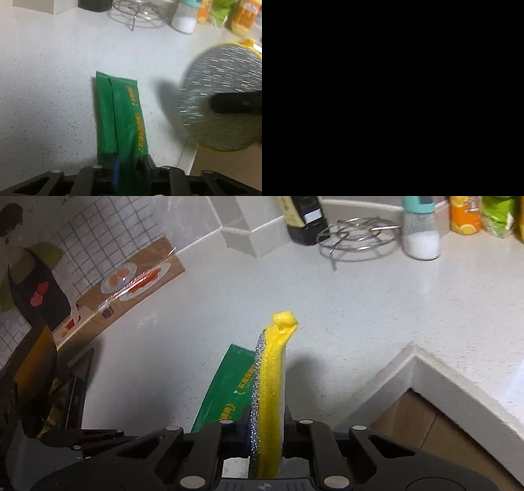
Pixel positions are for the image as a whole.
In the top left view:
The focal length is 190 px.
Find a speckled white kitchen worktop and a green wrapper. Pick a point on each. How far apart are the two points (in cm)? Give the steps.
Speckled white kitchen worktop: at (15, 87), depth ≈ 21.2 cm
Green wrapper: at (121, 120), depth ≈ 18.3 cm
Offset in the image plane ≈ 14.7 cm
Depth offset = 21.2 - 18.3 = 2.9 cm
Distance = √(offset in the image plane² + depth offset²) = √(14.7² + 2.9²) = 15.0 cm
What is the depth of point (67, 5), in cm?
41.5
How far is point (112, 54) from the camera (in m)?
0.30
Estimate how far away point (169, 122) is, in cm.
22.2
